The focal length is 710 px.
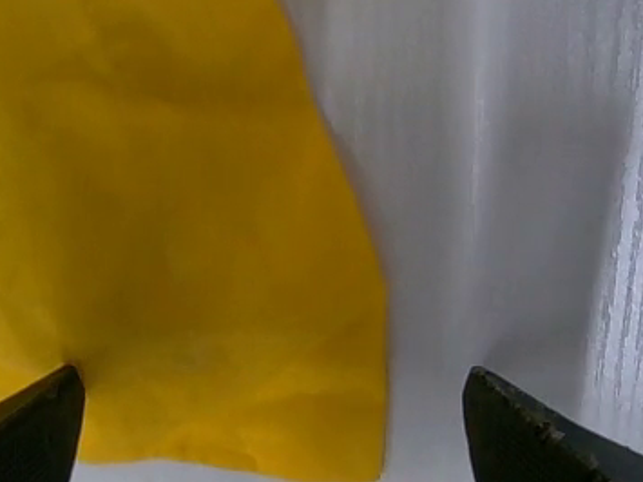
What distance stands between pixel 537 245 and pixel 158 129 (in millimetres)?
78

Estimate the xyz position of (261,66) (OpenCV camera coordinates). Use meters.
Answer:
(-0.011, -0.033, 0.137)

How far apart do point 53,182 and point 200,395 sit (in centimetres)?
5.7

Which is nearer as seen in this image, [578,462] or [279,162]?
[578,462]

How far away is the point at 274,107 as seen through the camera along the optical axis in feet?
0.46

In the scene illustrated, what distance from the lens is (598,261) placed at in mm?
139

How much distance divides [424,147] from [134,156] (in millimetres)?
58

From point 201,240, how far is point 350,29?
0.05m

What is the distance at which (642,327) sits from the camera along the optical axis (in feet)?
0.47

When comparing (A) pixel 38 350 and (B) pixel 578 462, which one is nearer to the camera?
(B) pixel 578 462

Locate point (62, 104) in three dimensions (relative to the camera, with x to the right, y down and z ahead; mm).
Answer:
(-52, -27, 141)

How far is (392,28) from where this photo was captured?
0.437 ft

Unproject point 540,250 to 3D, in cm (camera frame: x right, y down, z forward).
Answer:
(4.3, 0.2, 14.1)

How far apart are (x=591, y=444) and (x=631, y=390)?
4.9cm

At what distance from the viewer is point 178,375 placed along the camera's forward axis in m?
0.16

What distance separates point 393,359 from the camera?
0.505ft

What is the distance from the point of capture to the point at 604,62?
128 mm

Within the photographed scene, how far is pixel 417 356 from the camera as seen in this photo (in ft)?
0.50

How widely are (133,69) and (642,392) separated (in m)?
0.12

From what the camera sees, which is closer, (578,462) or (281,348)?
(578,462)

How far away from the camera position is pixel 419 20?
13.2 cm
